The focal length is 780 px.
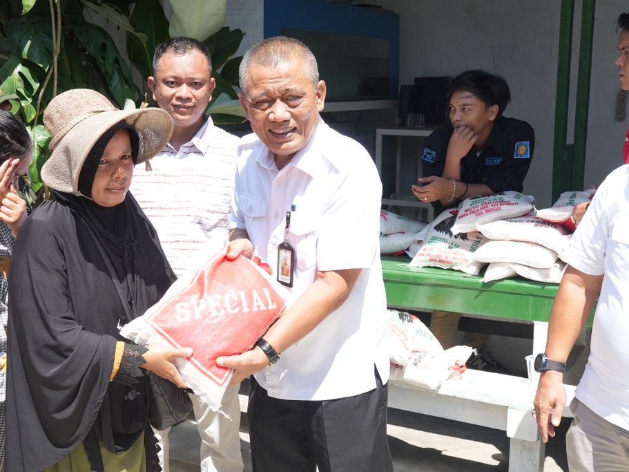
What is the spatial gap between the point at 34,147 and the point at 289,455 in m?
2.08

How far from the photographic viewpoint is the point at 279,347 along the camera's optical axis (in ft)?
6.76

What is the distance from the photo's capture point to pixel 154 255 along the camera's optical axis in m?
2.24

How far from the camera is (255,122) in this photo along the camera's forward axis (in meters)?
2.18

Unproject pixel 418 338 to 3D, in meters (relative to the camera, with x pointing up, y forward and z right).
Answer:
(-0.42, 3.19, 0.42)

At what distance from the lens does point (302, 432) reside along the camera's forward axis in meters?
2.33

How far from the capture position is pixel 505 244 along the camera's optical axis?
9.78 feet

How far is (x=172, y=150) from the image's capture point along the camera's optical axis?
111 inches

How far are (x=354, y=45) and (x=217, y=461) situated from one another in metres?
4.54

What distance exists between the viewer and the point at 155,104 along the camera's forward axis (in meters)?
3.69

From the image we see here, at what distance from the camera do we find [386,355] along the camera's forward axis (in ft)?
7.58

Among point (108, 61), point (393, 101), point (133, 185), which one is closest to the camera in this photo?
point (133, 185)

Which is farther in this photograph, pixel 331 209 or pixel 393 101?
pixel 393 101

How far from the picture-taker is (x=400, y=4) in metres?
7.24

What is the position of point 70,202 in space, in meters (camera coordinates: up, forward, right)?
(0.09, 2.03, -0.64)

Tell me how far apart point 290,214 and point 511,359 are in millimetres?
2770

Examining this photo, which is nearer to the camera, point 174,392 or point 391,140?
point 174,392

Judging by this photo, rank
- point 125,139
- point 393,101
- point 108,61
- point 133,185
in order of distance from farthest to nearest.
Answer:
point 393,101 → point 108,61 → point 133,185 → point 125,139

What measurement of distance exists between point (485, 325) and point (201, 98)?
7.89ft

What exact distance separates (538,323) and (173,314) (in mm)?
1550

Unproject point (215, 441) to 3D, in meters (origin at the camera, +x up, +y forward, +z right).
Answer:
(-0.75, 2.82, -0.36)

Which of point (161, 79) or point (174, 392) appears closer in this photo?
point (174, 392)

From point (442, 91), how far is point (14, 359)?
211 inches
